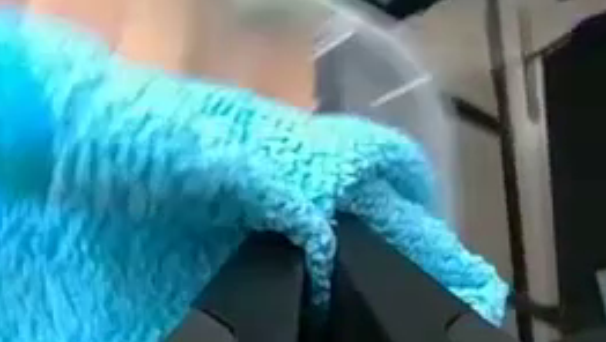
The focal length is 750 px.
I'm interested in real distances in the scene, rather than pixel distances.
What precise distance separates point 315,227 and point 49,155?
38 mm

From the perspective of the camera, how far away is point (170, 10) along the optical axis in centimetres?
23.5

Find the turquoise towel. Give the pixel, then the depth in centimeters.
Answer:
(313, 190), 9.7 centimeters

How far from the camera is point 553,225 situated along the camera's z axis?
2.252 meters

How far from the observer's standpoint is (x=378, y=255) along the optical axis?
0.295 ft

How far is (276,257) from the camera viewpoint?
88 mm

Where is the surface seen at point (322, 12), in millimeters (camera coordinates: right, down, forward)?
(6, -54, 253)

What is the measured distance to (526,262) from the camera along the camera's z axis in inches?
86.75

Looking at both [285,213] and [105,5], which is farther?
[105,5]

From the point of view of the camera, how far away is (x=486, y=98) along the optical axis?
2348 millimetres

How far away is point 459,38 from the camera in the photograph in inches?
92.44

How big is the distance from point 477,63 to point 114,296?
2.370 meters

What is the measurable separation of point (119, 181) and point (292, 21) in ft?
0.535

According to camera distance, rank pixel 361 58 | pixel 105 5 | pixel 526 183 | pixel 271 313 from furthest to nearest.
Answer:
pixel 526 183, pixel 361 58, pixel 105 5, pixel 271 313

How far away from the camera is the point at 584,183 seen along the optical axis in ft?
7.233

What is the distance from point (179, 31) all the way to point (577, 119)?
2220 mm

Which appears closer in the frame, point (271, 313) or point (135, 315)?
point (271, 313)

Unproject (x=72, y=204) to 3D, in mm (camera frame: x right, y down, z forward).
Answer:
(-32, 5, 101)
